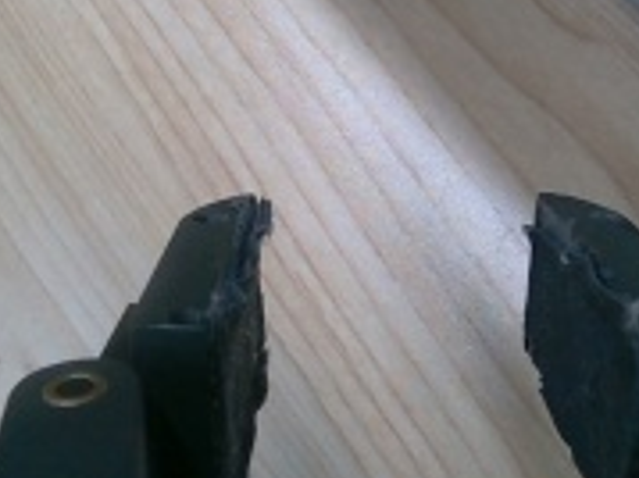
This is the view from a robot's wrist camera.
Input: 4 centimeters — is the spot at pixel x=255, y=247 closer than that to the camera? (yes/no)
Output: no
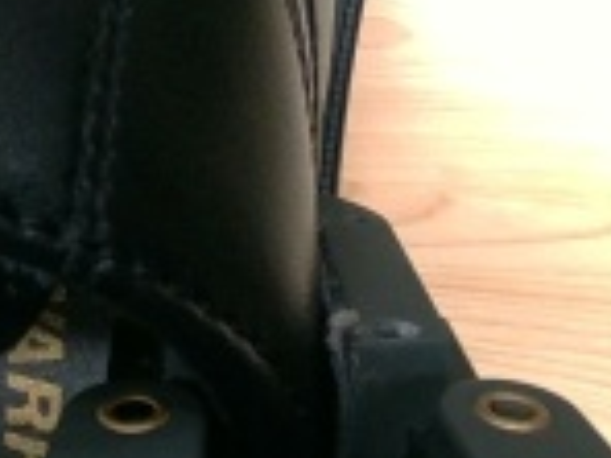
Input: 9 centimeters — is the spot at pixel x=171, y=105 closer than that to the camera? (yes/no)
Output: yes
